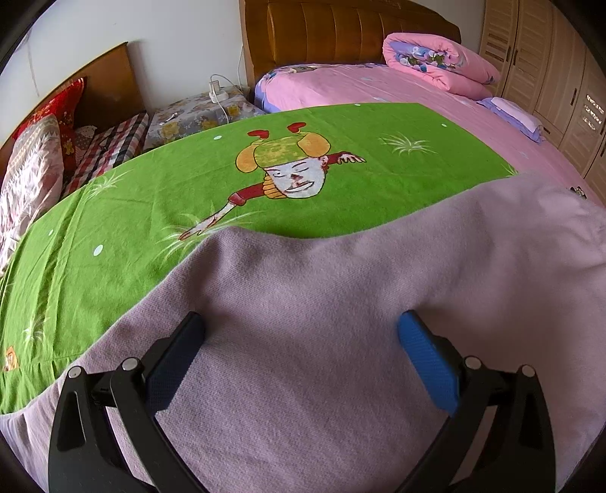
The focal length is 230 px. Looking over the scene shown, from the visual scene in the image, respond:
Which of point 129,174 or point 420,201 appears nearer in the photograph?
point 420,201

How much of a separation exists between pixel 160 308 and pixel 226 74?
139.9cm

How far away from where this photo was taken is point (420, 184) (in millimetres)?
194

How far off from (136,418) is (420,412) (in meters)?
0.120

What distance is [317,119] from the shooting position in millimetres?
277

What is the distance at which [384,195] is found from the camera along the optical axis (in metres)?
0.184

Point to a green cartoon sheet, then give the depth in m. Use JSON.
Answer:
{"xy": [189, 197], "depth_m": 0.188}

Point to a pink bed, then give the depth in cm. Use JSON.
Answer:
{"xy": [416, 83], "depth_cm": 80.6}

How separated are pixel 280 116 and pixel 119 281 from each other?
0.280m

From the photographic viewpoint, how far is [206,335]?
4.24 inches

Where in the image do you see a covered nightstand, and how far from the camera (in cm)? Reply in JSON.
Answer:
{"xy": [197, 117], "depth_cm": 81.1}

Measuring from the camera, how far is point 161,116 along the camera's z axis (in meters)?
0.868

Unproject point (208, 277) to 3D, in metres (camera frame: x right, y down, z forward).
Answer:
(-0.051, 0.014, 0.121)

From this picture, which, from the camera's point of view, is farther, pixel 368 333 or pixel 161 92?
pixel 161 92

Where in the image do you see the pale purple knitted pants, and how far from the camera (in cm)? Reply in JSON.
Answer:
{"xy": [341, 322], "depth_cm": 11.1}

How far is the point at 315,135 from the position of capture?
0.812 ft

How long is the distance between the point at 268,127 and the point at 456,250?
0.825ft

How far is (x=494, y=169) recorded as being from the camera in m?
0.227

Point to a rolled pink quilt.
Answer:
[435, 61]

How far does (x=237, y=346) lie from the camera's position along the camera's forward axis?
0.105m

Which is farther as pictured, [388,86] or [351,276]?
[388,86]

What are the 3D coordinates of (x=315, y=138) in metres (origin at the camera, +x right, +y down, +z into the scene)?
(0.015, -0.127, 0.243)
